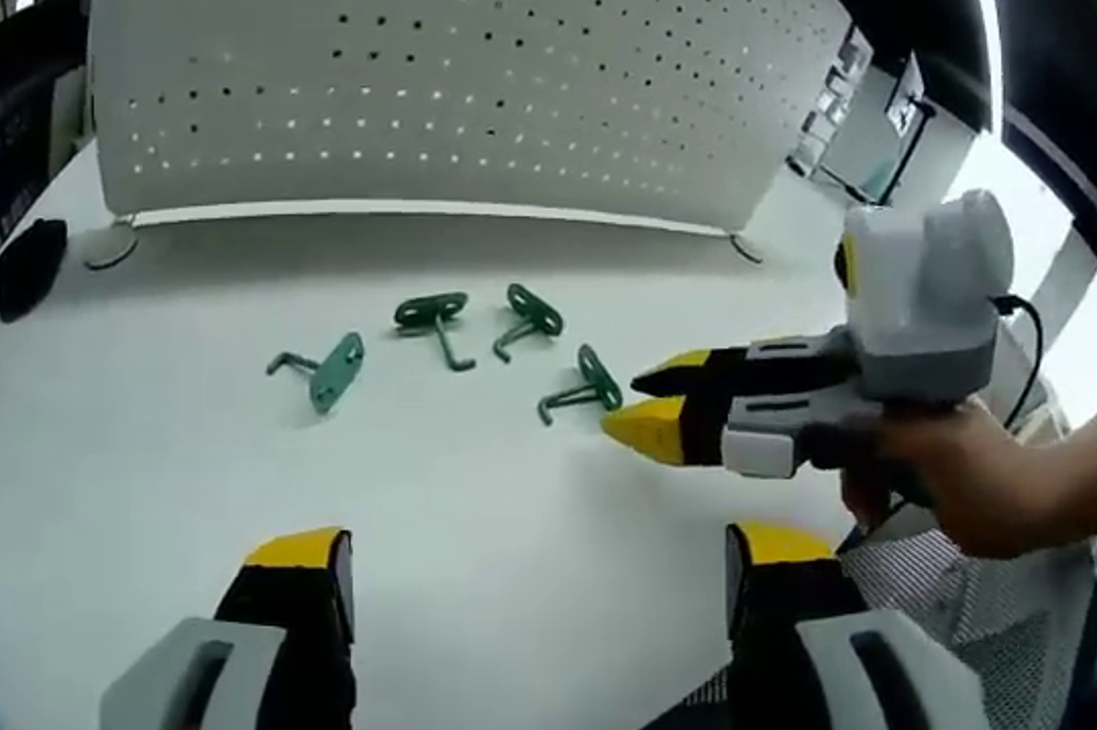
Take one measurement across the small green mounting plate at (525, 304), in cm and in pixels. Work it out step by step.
Physical span ≈ 4.3 cm
Opposite edges: (508, 289), (561, 331)
Apparent span = √((561 - 508)² + (331 - 289)²) = 68 px
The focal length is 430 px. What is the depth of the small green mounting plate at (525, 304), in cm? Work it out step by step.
Depth = focal length × physical span / apparent span = 430 × 4.3 / 68 = 27.2 cm
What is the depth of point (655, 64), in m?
0.318
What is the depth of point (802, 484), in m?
0.247
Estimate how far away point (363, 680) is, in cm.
10.9
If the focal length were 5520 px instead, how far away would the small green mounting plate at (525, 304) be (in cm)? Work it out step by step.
Depth = focal length × physical span / apparent span = 5520 × 4.3 / 68 = 349.1 cm
